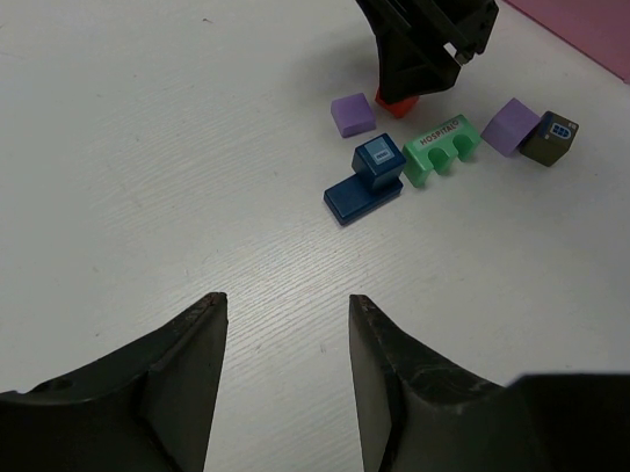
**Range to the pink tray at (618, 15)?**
Approximately 38.6 cm.

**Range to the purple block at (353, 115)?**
Approximately 39.2 cm.

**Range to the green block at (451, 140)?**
Approximately 36.7 cm.

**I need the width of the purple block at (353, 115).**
Approximately 3.2 cm.

